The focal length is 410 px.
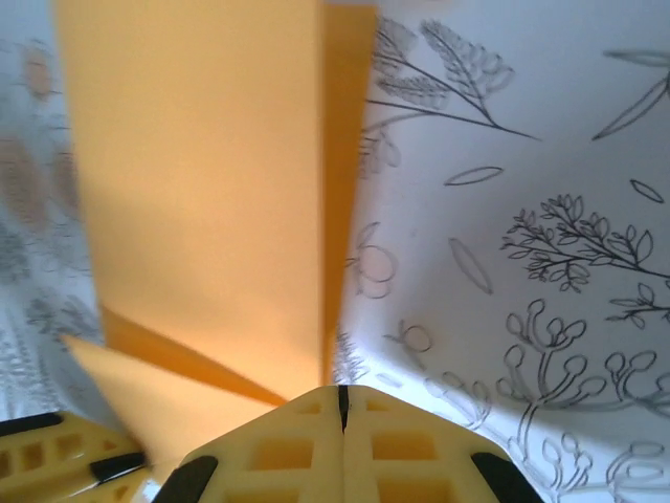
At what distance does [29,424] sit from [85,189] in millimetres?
101

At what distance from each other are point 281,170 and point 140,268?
71 mm

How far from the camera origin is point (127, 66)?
111mm

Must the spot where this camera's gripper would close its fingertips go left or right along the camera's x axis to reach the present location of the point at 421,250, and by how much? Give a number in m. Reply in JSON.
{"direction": "right", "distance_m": 0.017}

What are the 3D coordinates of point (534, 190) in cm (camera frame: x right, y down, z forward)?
(3.7, -1.1, 7.6)

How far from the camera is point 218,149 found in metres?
0.105

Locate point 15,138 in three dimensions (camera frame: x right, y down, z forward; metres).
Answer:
(-0.126, -0.044, 0.158)

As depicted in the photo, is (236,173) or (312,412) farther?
(236,173)

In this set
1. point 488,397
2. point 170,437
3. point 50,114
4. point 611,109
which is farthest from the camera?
point 170,437

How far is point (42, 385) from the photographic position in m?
0.221

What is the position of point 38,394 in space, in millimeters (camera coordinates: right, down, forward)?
(-169, 81, 228)

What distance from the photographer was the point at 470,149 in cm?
7.9

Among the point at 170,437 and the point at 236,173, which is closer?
the point at 236,173

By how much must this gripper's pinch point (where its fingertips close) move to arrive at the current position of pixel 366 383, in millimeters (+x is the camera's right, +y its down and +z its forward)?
(7, 0, 16)

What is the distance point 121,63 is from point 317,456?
0.112 metres

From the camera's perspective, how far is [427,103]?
0.080 metres

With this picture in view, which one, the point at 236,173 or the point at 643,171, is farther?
the point at 236,173

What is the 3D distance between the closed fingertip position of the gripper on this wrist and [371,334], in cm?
1.9

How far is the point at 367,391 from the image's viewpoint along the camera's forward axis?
0.282 feet

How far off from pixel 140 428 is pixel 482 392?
151 mm

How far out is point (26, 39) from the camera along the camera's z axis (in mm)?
135

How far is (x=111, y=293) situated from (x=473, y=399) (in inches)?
5.19

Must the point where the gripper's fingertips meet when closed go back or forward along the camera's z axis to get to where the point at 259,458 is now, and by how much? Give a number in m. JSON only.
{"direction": "back", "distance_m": 0.024}

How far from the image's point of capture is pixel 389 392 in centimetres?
10.7

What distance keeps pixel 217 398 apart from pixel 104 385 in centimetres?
7.4

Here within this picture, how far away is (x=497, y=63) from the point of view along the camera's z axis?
7.2cm

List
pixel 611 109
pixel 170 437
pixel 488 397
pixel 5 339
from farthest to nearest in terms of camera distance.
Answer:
1. pixel 5 339
2. pixel 170 437
3. pixel 488 397
4. pixel 611 109
